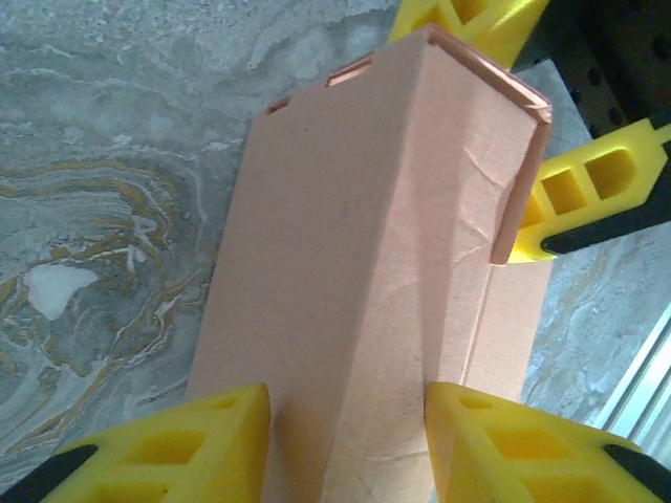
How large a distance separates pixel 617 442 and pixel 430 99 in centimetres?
6.8

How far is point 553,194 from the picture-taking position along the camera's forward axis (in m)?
0.116

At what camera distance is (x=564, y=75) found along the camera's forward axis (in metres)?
0.157

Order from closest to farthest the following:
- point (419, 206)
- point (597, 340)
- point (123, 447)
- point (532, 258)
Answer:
point (123, 447), point (419, 206), point (532, 258), point (597, 340)

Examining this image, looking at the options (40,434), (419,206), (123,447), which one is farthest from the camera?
(40,434)

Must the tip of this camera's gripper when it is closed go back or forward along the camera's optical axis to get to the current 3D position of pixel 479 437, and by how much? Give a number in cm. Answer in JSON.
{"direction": "back", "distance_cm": 2.8}

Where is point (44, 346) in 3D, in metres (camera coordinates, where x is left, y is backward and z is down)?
(0.106, -0.145, 0.034)

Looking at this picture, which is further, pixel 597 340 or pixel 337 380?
pixel 597 340

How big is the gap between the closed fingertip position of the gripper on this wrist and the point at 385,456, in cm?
1.3

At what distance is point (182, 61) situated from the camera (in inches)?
6.08

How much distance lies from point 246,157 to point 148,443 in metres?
0.114

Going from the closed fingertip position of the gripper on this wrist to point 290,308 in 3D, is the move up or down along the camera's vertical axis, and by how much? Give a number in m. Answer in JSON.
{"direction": "up", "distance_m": 0.021}

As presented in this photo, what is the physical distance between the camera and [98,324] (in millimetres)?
151

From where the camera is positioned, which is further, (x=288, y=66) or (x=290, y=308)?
(x=288, y=66)

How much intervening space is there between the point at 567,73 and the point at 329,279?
0.431 ft

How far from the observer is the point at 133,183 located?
0.152 meters

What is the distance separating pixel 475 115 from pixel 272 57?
0.359ft

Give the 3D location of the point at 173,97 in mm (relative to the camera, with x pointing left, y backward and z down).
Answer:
(63, -154, -58)

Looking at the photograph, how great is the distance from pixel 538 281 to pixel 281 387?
8.7 centimetres

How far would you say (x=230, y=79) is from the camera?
0.531ft

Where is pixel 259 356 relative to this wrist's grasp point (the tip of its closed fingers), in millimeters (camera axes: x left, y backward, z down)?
(24, -21, -6)

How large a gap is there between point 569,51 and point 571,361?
0.625ft

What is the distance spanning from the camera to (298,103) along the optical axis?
12.6cm

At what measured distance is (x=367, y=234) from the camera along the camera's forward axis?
0.082m

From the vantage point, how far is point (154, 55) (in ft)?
0.494

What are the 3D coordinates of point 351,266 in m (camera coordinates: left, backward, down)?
(-0.002, -0.085, 0.003)

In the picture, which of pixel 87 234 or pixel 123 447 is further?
pixel 87 234
